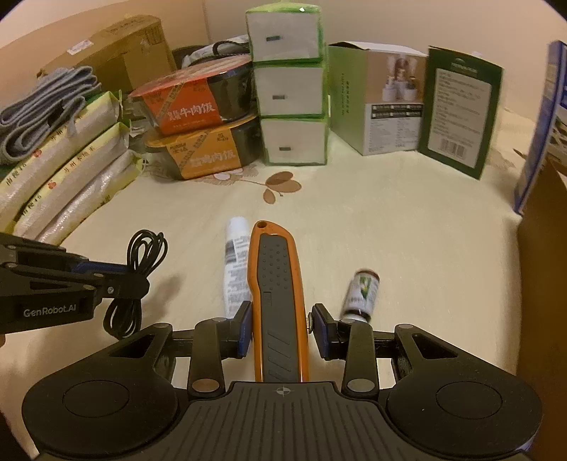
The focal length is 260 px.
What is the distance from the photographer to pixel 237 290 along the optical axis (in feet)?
0.780

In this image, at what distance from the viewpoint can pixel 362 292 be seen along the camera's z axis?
0.207 metres

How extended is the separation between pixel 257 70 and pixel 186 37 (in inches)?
40.27

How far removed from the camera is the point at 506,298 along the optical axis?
0.653ft

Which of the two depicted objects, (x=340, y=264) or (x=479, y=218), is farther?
(x=479, y=218)

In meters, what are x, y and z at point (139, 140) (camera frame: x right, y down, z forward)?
(-0.314, -0.230, 0.486)

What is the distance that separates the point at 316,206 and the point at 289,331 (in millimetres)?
226

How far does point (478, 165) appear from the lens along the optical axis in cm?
33.6

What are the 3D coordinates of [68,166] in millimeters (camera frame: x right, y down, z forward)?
(-362, -134, 326)

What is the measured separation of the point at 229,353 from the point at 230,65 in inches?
13.85

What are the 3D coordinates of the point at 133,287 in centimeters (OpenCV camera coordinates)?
(-11.0, 3.0, 17.2)

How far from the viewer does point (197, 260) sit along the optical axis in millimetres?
281

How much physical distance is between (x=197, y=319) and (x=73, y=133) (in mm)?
382

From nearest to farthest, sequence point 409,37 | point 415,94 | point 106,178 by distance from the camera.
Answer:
point 415,94
point 106,178
point 409,37

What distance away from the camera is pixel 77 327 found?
0.223 m

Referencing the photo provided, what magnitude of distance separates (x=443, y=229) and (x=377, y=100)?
220mm

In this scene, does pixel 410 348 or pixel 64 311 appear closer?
pixel 410 348

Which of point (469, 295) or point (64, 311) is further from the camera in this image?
point (469, 295)

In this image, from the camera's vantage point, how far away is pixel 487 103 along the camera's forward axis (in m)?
0.265

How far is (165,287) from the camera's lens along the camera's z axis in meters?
0.257

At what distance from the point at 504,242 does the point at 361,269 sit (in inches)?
8.46

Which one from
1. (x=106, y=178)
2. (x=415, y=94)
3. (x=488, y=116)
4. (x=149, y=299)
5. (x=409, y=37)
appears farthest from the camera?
(x=409, y=37)

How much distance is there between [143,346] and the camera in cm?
7.6
